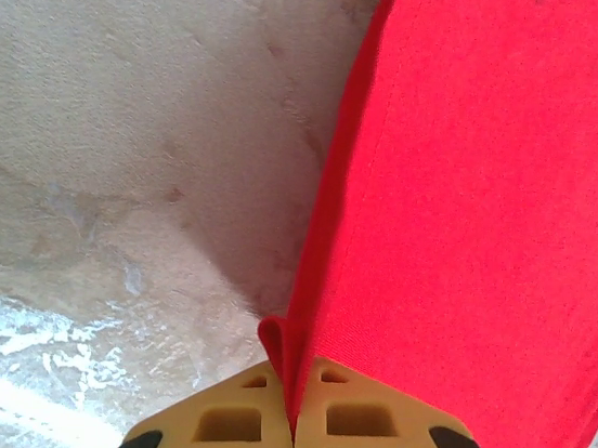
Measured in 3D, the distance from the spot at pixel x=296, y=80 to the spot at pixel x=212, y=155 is 4 cm.
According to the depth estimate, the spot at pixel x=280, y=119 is 13 cm from the camera.
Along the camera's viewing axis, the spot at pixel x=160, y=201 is 11 cm out.
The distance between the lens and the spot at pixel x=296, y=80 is 13 cm.
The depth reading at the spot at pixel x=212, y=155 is 12 cm.
